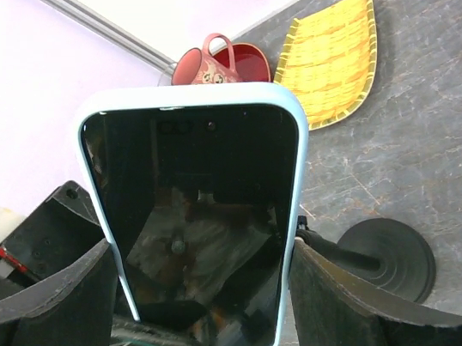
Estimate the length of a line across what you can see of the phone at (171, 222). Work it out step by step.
Actual span ≈ 7.4 cm
Endpoints: (101, 225), (296, 217)
Apparent span = √((296 - 101)² + (225 - 217)²) = 195 px
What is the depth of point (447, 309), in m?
0.33
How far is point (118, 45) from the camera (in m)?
0.81
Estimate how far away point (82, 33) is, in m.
0.75
